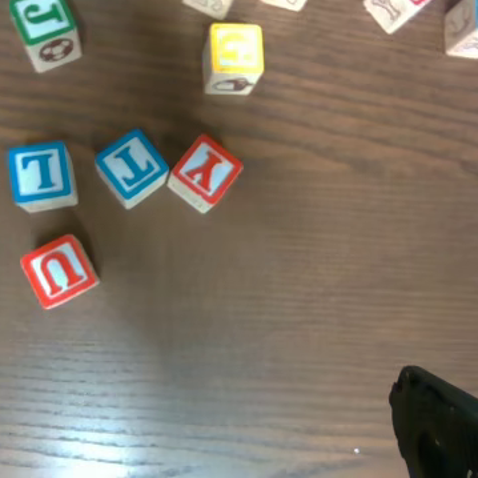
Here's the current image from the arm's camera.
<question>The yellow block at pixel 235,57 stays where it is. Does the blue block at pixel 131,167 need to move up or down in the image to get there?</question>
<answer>up</answer>
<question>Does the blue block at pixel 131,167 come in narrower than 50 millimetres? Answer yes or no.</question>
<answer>yes</answer>
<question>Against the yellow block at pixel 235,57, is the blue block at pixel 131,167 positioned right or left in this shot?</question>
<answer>left</answer>
